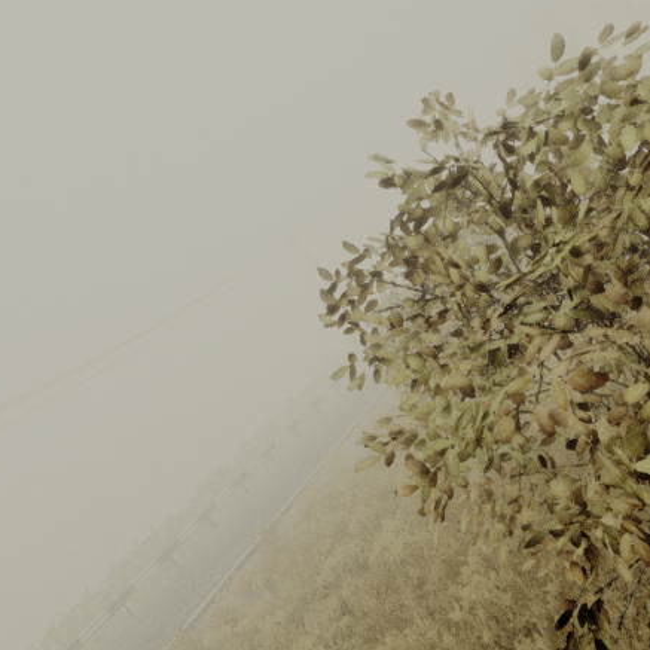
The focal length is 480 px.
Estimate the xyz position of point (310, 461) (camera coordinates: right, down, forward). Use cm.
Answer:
(-42, 472, 1706)

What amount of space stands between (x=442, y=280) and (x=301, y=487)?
13.1m

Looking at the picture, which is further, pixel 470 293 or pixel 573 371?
pixel 470 293

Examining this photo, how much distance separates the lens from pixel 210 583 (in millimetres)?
13200

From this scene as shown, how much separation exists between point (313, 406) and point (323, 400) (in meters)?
3.46

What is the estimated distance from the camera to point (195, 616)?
11.9 metres

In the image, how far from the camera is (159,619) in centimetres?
1378

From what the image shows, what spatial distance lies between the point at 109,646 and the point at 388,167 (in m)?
18.9

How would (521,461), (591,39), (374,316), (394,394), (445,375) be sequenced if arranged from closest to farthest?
(445,375) < (374,316) < (521,461) < (394,394) < (591,39)

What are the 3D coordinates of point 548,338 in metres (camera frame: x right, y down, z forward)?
(1.38, 0.08, 2.83)

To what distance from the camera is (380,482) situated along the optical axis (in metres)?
9.16

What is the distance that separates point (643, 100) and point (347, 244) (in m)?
1.92

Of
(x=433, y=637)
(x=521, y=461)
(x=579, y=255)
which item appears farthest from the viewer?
(x=433, y=637)

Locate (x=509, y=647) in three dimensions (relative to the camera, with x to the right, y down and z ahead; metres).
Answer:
(1.70, 2.91, 4.39)

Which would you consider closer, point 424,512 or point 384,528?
point 424,512

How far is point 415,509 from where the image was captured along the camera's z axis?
22.7 ft

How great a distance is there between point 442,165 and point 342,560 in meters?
6.77

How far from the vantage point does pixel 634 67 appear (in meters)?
2.08

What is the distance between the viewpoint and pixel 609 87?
2.15 meters

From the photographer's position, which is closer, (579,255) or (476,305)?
(579,255)
